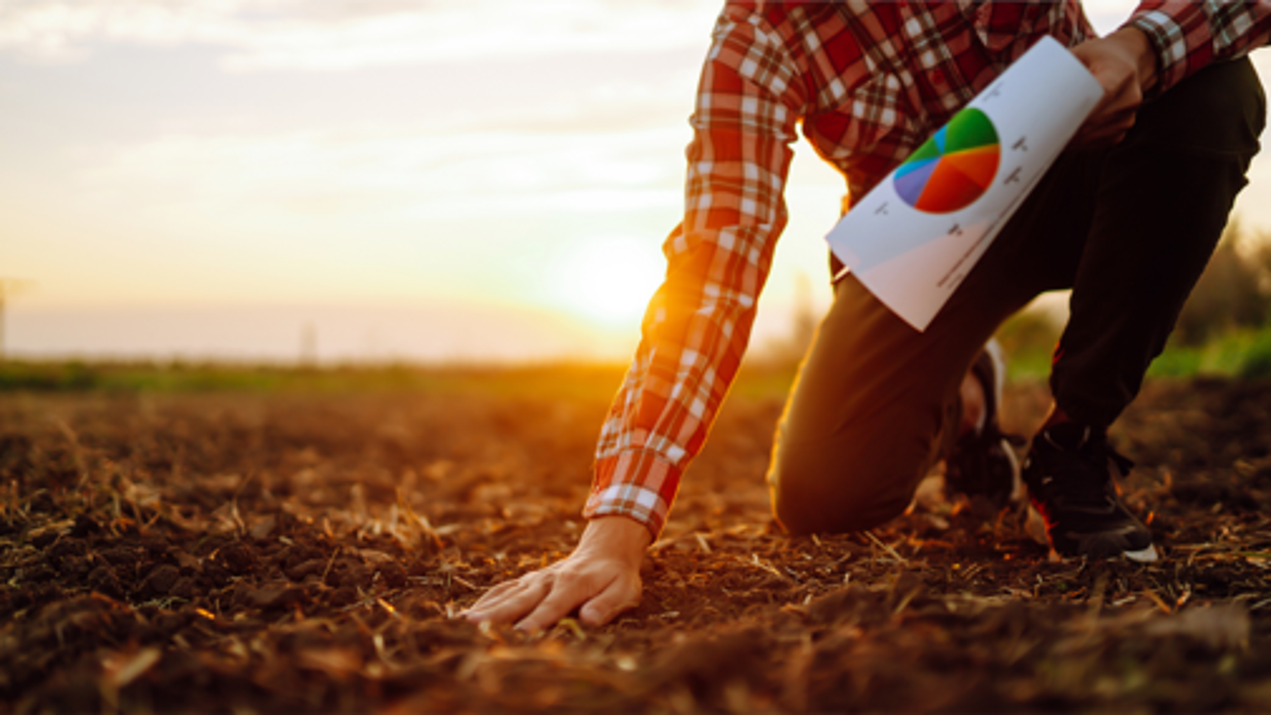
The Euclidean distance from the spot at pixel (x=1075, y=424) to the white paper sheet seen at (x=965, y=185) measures 43.1 cm.
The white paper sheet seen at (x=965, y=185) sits 91.7 cm from the camera.
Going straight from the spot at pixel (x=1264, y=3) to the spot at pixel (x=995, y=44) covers 26.6 cm.
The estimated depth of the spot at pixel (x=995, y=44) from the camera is 112.1 cm.
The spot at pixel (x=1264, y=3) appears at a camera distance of 105.6 cm.
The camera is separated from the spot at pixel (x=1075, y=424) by 120.1 cm.
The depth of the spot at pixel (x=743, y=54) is 109.6 cm.
